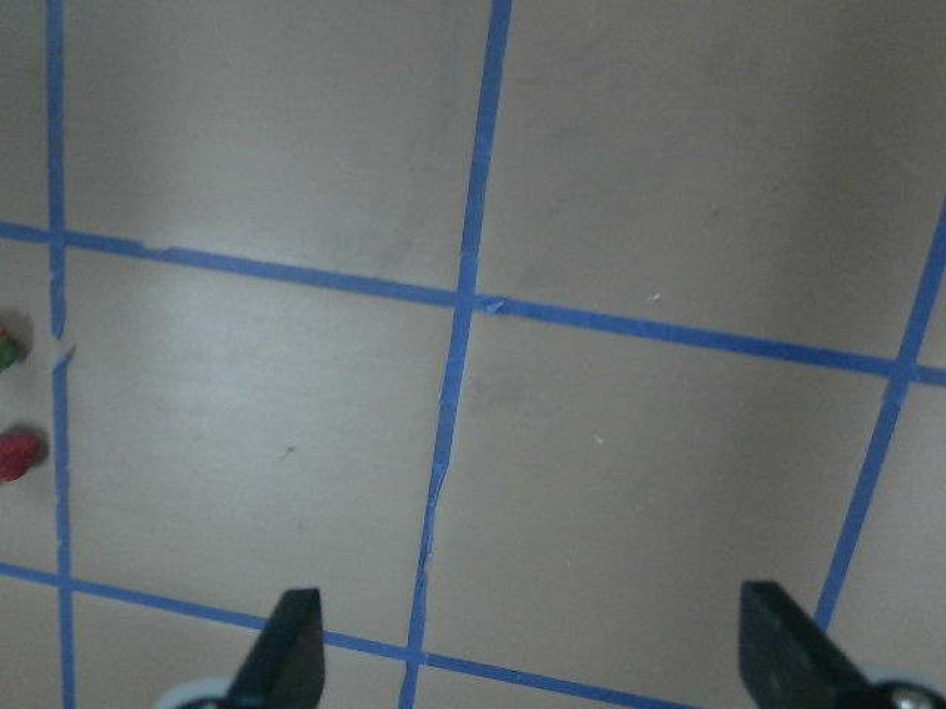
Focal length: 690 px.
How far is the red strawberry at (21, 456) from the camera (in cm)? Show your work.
Physical size ≈ 2.7 cm
Endpoints: (21, 433), (21, 476)
Size in pixels = 476 - 433 = 43 px
Depth = focal length · physical size / size in pixels = 690 · 2.7 / 43 = 43.3 cm
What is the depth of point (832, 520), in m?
0.390
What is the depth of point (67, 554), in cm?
46.0
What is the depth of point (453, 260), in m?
0.378
